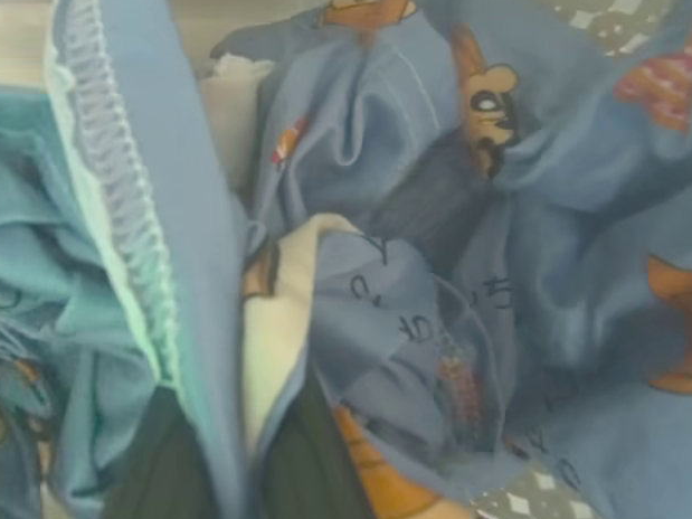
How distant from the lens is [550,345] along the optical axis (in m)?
0.136

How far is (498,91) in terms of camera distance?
14.2 centimetres

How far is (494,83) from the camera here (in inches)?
5.65

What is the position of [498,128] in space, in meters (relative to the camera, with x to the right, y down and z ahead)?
(0.037, -0.032, 0.140)

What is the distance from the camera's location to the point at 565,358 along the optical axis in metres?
0.134

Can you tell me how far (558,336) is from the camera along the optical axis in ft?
0.437

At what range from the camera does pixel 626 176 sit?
0.124m

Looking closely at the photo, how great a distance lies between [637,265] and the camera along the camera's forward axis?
0.122 m

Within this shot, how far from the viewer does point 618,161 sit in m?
0.124

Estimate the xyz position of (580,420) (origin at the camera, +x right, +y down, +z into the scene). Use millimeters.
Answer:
(52, 36, 134)

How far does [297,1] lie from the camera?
0.188 m
